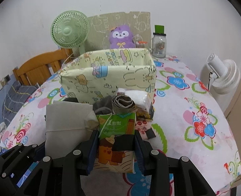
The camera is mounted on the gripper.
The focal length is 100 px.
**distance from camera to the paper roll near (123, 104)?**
11.6 centimeters

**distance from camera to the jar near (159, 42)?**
45.2 centimeters

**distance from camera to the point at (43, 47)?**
61.6 centimeters

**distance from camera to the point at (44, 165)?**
4.7 centimeters

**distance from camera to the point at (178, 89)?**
26.9 centimeters

